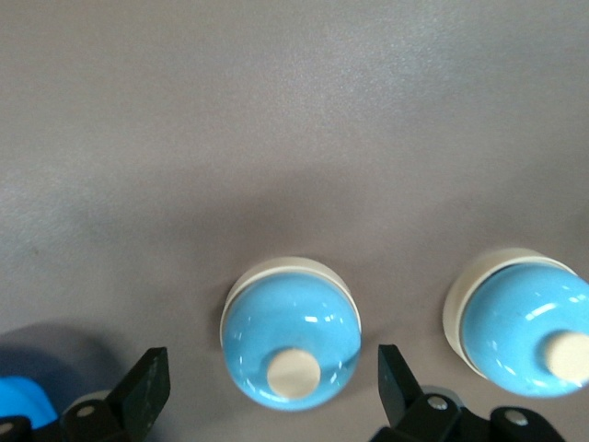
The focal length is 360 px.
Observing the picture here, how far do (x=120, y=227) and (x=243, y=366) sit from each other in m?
0.082

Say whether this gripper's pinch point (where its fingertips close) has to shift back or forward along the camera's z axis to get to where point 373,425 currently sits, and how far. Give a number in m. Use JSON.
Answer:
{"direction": "forward", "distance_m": 0.022}

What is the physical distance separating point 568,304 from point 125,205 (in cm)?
18.6

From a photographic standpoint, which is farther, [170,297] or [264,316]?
[170,297]

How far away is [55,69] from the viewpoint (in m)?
0.145

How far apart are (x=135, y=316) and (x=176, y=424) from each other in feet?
0.201

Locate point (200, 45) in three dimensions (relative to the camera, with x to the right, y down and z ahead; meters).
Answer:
(-0.040, -0.072, 0.145)

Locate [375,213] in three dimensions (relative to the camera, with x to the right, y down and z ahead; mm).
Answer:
(36, -4, 163)

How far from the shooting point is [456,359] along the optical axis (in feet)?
0.594

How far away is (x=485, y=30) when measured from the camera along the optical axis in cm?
15.0

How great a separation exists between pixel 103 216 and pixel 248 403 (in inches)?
4.52

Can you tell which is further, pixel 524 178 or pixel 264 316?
pixel 524 178

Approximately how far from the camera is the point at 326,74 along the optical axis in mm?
150

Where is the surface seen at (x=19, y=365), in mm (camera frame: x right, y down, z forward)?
(-133, 68, 169)

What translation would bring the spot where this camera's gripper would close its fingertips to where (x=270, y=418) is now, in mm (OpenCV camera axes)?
(-3, 41, 18)

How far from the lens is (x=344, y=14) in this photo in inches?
5.74

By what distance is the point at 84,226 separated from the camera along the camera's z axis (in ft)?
0.519

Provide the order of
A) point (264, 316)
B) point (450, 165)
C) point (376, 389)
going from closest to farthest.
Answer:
1. point (264, 316)
2. point (450, 165)
3. point (376, 389)

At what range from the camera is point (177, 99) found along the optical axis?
5.85 inches

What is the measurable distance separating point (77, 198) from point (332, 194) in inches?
4.44

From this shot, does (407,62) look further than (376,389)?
No

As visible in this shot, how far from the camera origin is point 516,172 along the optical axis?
0.534 ft

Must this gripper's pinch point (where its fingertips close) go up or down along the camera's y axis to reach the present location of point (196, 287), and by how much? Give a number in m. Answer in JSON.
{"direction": "up", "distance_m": 0.029}

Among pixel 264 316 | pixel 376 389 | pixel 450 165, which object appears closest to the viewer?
pixel 264 316

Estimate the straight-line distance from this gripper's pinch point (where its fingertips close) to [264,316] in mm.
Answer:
34

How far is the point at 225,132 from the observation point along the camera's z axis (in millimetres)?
153

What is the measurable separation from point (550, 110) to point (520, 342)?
0.102 m
